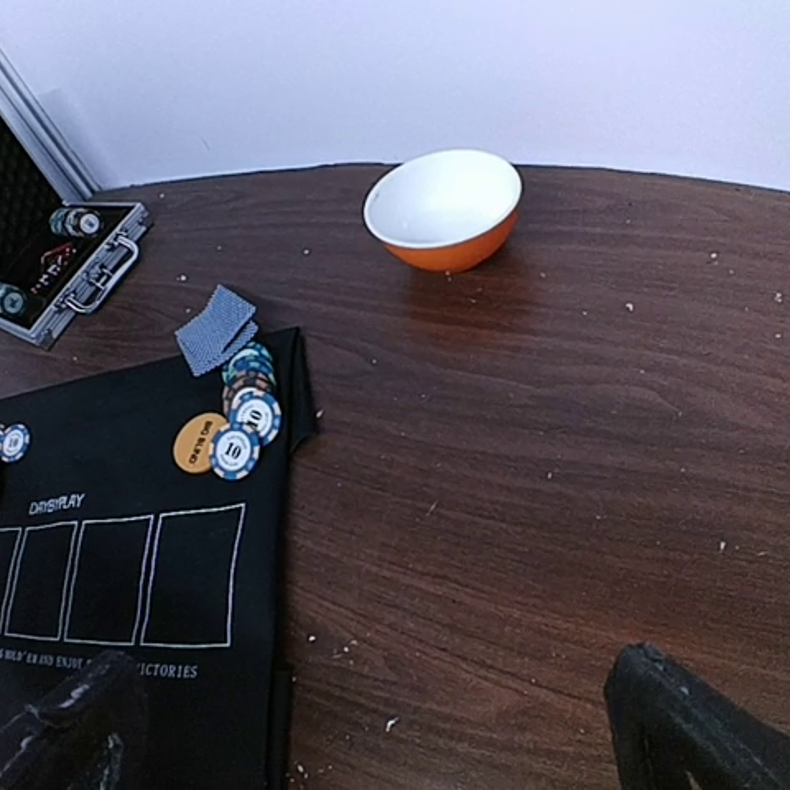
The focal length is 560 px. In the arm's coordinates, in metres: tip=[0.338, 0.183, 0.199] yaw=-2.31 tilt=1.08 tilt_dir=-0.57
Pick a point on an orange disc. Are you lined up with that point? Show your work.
Orange disc: at (193, 436)
Going straight down, the gripper lands at: (495, 723)
Gap right in the image: about -0.195 m
Gap up in the image: about 0.201 m
Image right, in the arm's axes = (cos(yaw), sin(yaw)) = (cos(-2.31), sin(-2.31)) = (-0.674, -0.739)
Image up, in the arm's axes = (-sin(yaw), cos(yaw)) = (0.739, -0.674)
Move = gap right * image right + gap up * image up = -0.195 * (-0.674, -0.739) + 0.201 * (0.739, -0.674) = (0.280, 0.009) m
Target = tip + move = (0.338, 0.183) + (0.280, 0.009) = (0.618, 0.192) m
Length of the move = sqrt(0.280^2 + 0.009^2) = 0.280 m
Lined up (within 0.02 m)? 0.280 >= 0.02, so no
